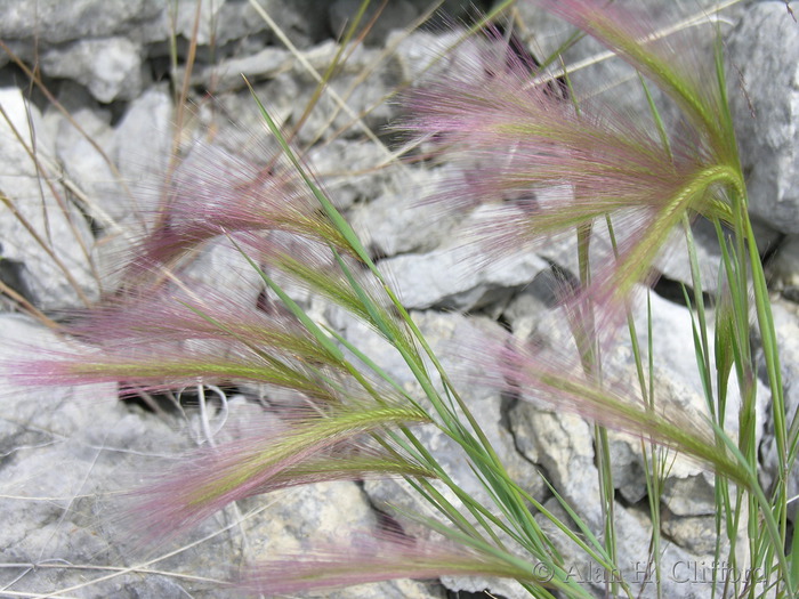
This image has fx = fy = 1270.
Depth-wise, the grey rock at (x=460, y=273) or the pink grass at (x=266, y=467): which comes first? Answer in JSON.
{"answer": "pink grass"}
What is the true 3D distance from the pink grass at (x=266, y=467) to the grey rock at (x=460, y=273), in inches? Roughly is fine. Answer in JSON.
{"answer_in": 9}
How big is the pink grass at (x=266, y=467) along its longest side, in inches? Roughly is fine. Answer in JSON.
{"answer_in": 4}
